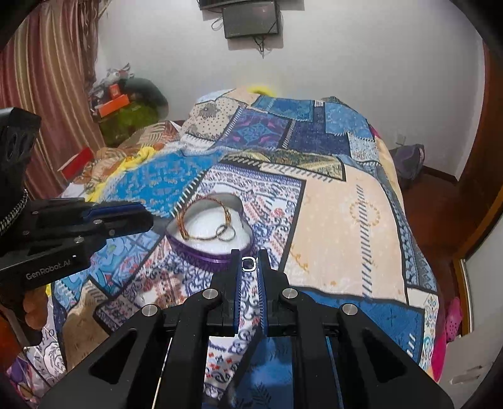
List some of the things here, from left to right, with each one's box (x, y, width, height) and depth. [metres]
- patchwork blanket: [27, 89, 411, 319]; 0.311 m
- yellow cloth: [86, 146, 72, 56]; 0.668 m
- orange box: [98, 94, 32, 24]; 1.180 m
- green bag: [98, 102, 60, 46]; 1.320 m
- orange box: [108, 84, 13, 15]; 1.096 m
- purple heart-shaped box: [166, 193, 88, 79]; 0.190 m
- brown bracelet: [177, 196, 59, 45]; 0.223 m
- yellow cloth: [248, 85, 28, 12]; 1.306 m

